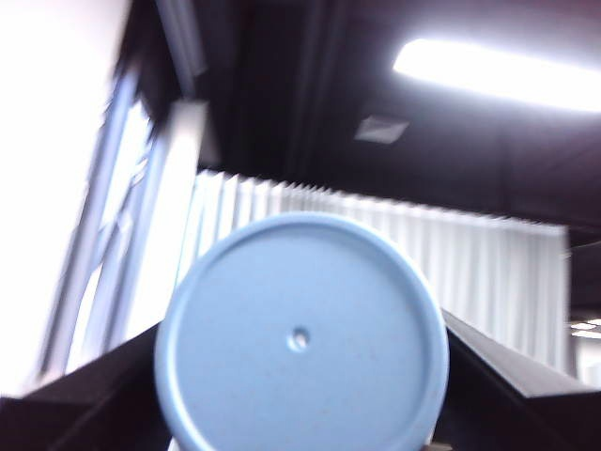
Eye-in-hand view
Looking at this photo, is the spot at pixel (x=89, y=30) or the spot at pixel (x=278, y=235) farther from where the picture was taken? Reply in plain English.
Between the spot at pixel (x=89, y=30) and the spot at pixel (x=278, y=235), the object deeper in the scene is the spot at pixel (x=89, y=30).
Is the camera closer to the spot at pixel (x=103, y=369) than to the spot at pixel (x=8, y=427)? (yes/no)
no
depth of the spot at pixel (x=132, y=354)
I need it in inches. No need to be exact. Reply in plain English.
Looking through the camera, the spot at pixel (x=132, y=354) is about 4 inches away.
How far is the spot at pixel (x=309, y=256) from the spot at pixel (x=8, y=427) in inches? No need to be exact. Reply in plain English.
Measured in 3D, the distance from the spot at pixel (x=309, y=256) to the spot at pixel (x=8, y=427) is 2 inches.
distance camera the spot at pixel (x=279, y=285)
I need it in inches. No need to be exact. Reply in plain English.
The z-distance from the camera to the spot at pixel (x=279, y=285) is 4 inches.
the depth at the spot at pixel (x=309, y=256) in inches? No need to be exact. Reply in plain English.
The spot at pixel (x=309, y=256) appears at a camera distance of 4 inches.
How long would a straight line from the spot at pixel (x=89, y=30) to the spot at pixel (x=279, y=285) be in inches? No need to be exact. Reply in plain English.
The spot at pixel (x=89, y=30) and the spot at pixel (x=279, y=285) sit about 60 inches from each other.
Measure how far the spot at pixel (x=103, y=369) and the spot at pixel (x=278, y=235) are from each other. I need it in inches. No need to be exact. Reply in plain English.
The Euclidean distance from the spot at pixel (x=103, y=369) to the spot at pixel (x=278, y=235) measures 2 inches.
